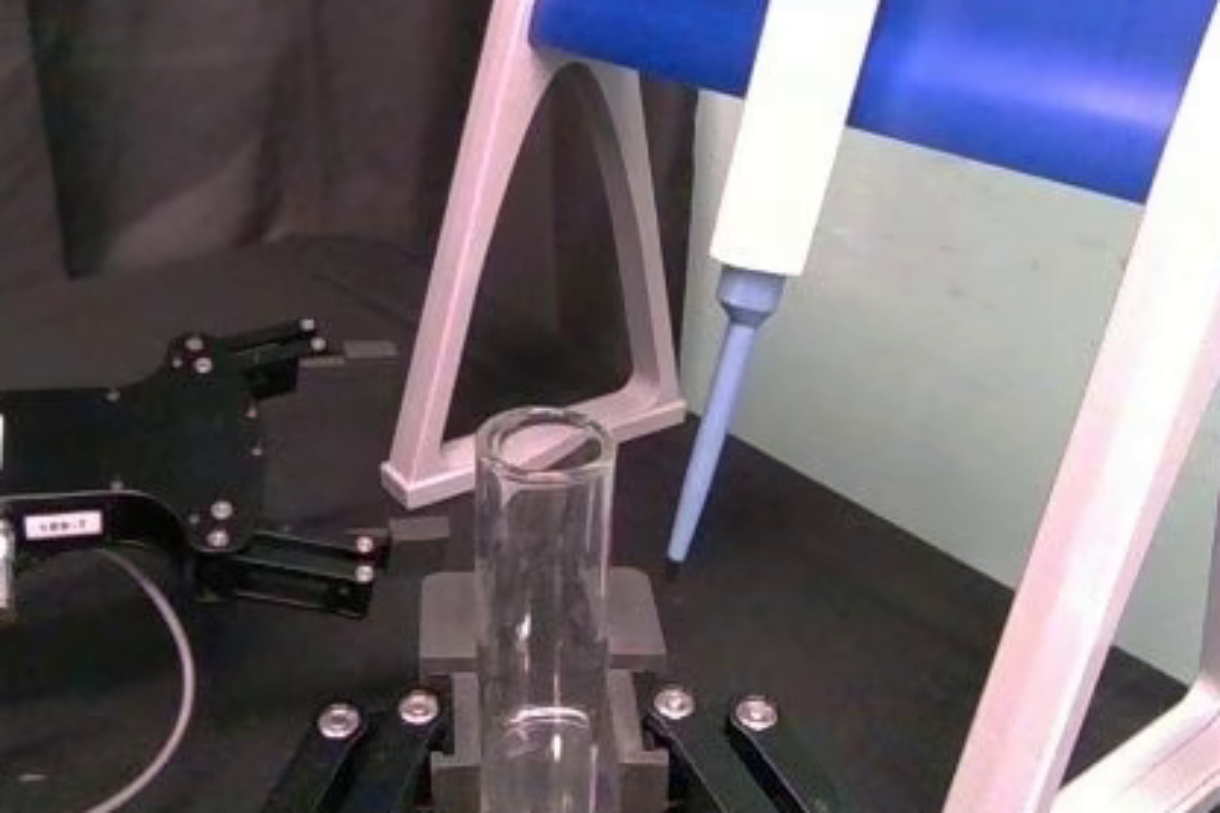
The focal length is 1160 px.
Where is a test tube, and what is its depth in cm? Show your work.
Pixel: (544, 459)
Opposite edges: (479, 625), (605, 625)
Size in the image = 605 - 479 = 126 px
Physical size: about 1.5 cm
Distance = focal length * physical size / size in the image = 1160 * 1.5 / 126 = 13.8 cm
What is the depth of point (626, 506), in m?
0.541
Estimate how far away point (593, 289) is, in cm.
100.8
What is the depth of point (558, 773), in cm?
14.1
